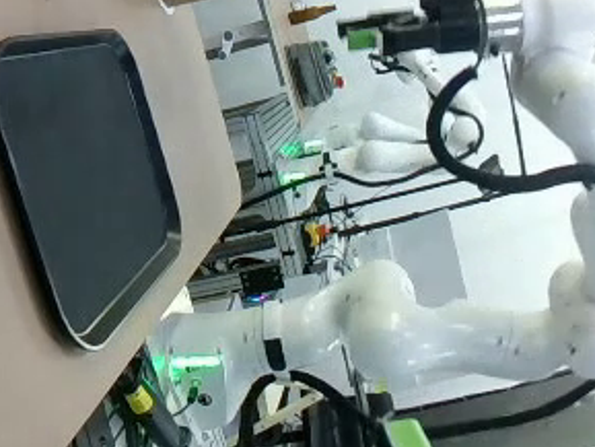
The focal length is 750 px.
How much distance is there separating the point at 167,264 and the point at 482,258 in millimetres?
3107

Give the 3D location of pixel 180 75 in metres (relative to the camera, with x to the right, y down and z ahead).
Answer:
(-0.181, -0.232, 1.140)

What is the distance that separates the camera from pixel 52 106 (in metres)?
0.636

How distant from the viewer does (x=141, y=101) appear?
2.925 feet

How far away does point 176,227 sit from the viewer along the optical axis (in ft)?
3.053

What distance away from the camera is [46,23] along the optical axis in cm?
66.5

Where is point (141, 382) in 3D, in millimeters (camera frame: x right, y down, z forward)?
(-201, 211, 953)

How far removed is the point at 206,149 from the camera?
1209mm

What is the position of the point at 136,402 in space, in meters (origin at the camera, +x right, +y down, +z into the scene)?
(-0.202, 0.234, 0.933)

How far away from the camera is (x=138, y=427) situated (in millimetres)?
967

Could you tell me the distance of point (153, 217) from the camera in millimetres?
876

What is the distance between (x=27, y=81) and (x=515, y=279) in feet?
11.493

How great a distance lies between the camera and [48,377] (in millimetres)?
532

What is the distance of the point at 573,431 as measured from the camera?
14.154ft
